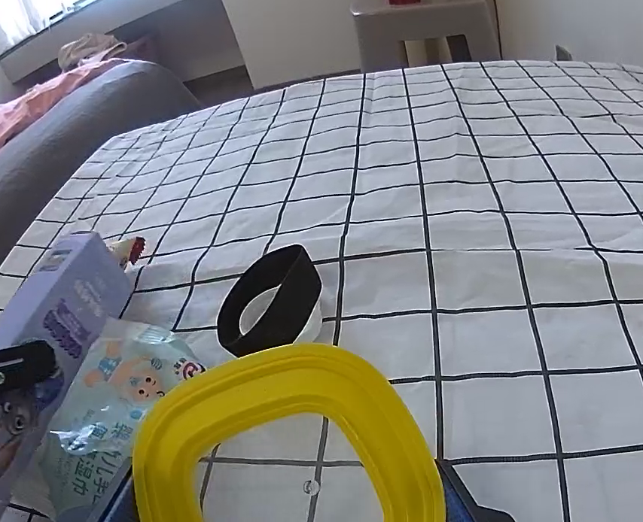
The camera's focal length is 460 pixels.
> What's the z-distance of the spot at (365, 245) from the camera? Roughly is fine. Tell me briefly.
Looks like 25 centimetres.
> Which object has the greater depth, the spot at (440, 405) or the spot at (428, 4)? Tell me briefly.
the spot at (428, 4)
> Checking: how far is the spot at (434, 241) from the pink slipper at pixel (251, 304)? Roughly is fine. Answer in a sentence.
I don't see a pink slipper.
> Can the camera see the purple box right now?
Yes
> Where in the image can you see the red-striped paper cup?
I can't answer that: there isn't a red-striped paper cup in the photo.
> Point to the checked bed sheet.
(550, 293)
